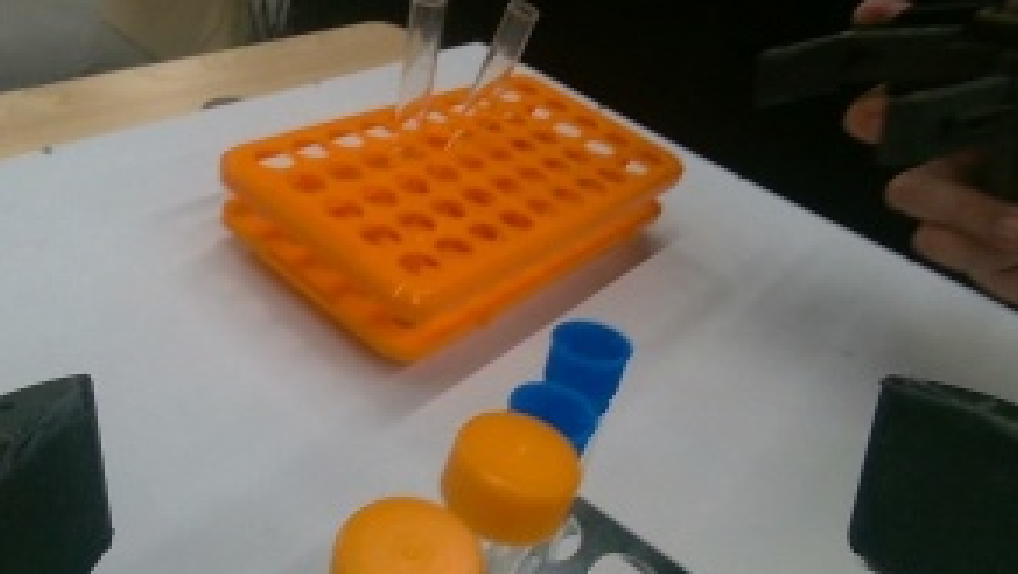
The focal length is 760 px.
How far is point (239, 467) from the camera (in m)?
0.273
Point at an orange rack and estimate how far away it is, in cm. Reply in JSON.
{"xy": [421, 222], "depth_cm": 33.2}
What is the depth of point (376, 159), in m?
0.360
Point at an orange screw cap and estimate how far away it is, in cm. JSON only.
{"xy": [407, 572], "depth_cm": 9.8}
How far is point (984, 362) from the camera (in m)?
0.437
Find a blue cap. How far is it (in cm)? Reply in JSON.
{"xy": [592, 344], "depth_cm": 15.4}
